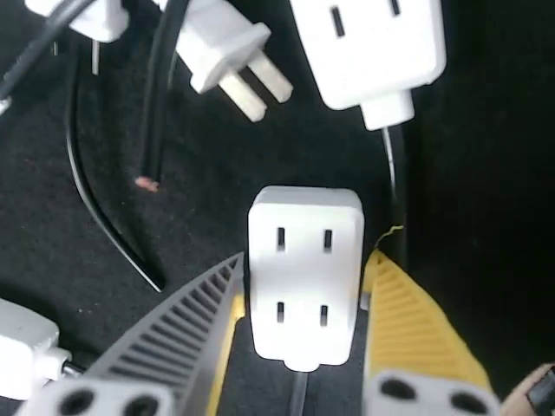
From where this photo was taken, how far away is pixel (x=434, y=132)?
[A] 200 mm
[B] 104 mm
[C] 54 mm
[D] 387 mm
B
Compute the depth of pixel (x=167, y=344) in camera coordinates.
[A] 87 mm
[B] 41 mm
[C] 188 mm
A
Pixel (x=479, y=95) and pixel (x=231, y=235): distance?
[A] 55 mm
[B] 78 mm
B
